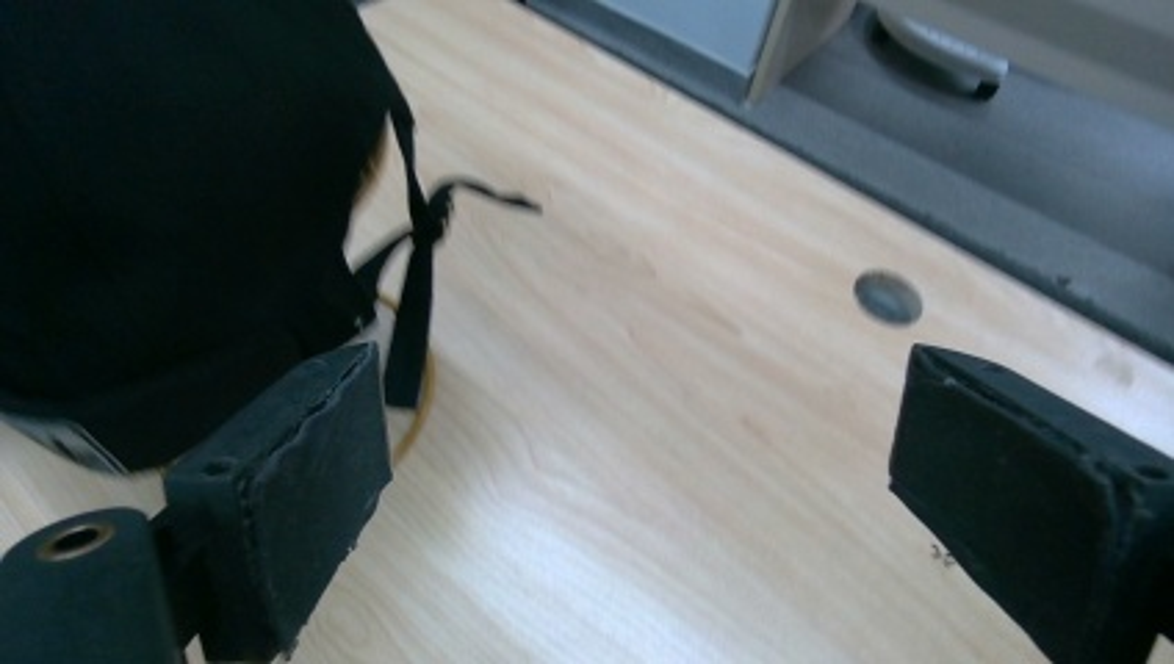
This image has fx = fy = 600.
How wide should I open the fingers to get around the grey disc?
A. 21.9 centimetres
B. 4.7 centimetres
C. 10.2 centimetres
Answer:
B
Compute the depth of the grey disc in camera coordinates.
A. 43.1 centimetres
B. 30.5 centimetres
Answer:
A
